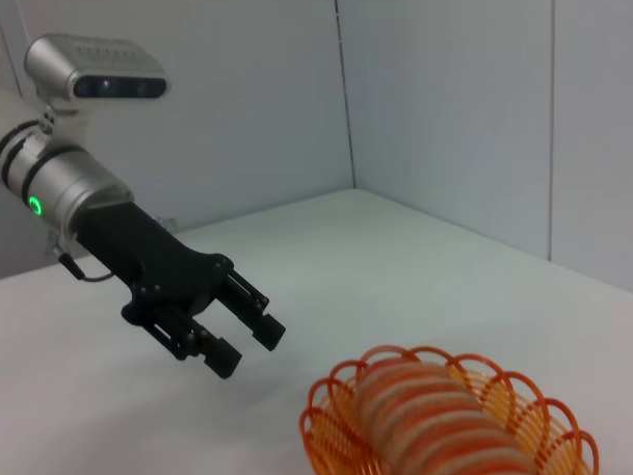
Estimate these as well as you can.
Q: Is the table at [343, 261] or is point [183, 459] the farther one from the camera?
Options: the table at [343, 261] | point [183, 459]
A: the table at [343, 261]
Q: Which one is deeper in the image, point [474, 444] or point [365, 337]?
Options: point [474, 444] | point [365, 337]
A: point [365, 337]
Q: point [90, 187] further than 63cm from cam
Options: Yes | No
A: No
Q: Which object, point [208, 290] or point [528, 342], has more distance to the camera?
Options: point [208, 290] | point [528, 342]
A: point [528, 342]
